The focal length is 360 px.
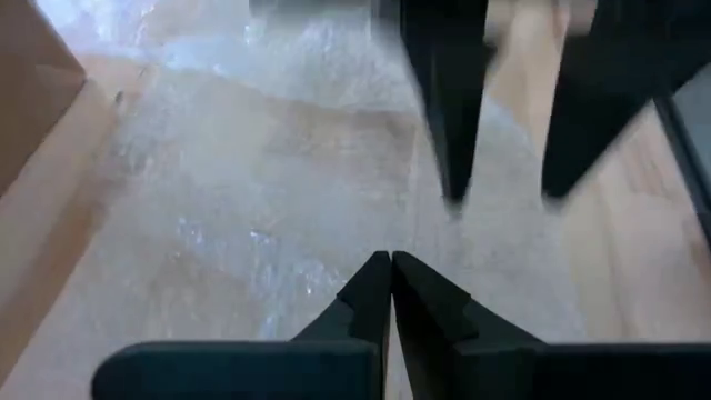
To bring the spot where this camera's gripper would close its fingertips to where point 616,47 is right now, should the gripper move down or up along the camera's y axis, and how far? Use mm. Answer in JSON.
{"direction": "up", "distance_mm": 58}

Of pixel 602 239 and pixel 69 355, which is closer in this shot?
pixel 69 355

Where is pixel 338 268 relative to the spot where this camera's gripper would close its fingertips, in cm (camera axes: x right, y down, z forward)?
(-2.3, 2.1, 11.2)

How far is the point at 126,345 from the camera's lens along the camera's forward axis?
18.9 centimetres

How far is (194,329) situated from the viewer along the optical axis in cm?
19.6

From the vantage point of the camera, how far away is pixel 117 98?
283 millimetres

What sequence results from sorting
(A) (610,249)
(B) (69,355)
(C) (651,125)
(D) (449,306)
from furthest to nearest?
(C) (651,125)
(A) (610,249)
(B) (69,355)
(D) (449,306)

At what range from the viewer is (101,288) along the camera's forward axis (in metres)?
0.204

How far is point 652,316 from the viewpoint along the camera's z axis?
21.3 cm

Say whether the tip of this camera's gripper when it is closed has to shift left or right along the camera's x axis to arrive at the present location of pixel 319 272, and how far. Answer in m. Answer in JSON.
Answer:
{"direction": "left", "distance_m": 0.034}

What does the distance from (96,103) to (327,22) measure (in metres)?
0.219

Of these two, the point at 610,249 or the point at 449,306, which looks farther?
the point at 610,249

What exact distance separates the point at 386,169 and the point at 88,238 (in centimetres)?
19.8

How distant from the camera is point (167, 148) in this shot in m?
0.261

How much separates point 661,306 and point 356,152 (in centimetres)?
22.0

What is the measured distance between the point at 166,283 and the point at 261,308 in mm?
58

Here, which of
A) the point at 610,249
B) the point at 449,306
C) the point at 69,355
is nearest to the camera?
the point at 449,306

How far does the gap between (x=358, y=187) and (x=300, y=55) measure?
0.508ft

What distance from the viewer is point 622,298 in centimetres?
21.8

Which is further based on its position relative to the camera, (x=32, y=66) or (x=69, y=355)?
(x=32, y=66)

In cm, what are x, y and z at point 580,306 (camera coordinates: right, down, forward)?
(13.3, 6.2, 21.5)

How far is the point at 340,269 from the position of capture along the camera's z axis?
0.221 meters

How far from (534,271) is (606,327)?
0.048m

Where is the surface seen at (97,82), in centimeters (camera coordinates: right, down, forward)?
(-21.3, -9.8, 28.9)

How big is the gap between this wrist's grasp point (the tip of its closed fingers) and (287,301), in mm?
117

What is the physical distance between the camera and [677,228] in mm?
246

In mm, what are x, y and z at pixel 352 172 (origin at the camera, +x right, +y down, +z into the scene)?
(-4, -22, 263)
